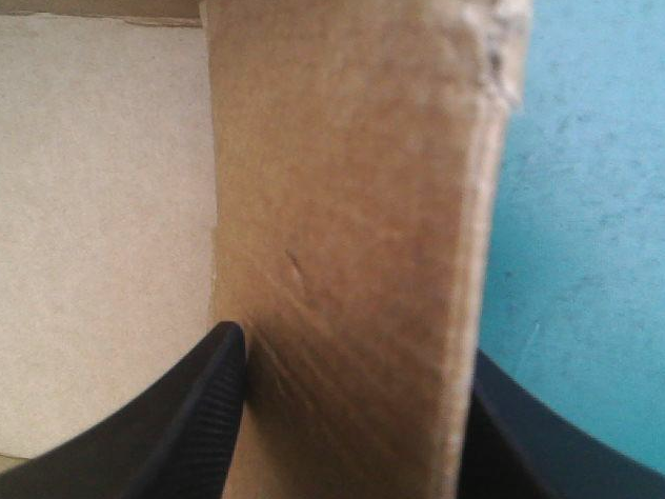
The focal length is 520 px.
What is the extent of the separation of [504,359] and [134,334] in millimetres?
134

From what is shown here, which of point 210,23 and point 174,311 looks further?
point 174,311

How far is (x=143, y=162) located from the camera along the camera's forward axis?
18.3cm

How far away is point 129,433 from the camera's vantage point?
0.08 m

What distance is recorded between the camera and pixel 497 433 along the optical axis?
80mm

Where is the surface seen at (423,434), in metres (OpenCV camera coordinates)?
(0.015, 0.029, 0.085)

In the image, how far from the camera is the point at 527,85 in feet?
0.50

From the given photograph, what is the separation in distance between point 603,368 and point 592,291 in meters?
0.03

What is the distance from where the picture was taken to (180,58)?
0.17 meters

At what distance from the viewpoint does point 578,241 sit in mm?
160

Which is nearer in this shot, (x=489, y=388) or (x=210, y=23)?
(x=489, y=388)

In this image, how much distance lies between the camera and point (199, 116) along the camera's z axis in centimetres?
17.5

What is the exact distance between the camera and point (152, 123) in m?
0.18

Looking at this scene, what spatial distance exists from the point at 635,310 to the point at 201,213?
143mm

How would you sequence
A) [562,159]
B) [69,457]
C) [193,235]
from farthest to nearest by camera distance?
1. [193,235]
2. [562,159]
3. [69,457]

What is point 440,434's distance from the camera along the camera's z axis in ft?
0.28

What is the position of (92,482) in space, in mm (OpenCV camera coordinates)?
(-28, 27, 62)

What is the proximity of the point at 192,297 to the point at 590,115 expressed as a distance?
0.472ft

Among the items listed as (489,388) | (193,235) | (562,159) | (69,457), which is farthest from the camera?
(193,235)

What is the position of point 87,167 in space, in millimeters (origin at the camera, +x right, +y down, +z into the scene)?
(-88, -30, 188)

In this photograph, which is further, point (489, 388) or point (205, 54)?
point (205, 54)

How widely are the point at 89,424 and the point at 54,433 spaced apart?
0.057ft
